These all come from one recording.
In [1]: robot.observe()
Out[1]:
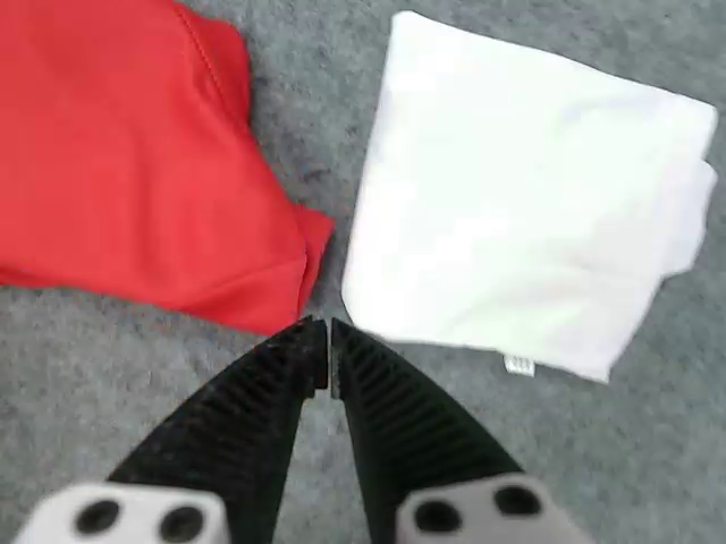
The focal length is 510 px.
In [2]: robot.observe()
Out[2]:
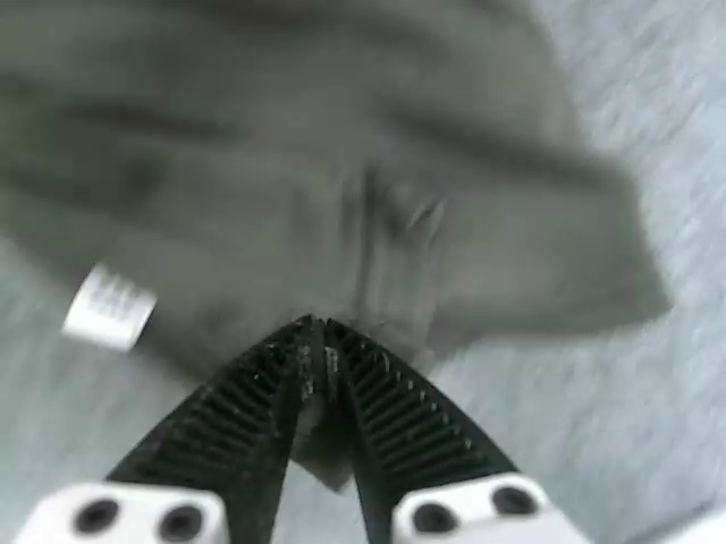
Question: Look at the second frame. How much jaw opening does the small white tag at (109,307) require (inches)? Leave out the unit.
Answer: 0.9

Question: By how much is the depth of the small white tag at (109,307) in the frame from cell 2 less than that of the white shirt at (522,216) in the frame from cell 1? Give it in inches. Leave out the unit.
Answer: 3.0

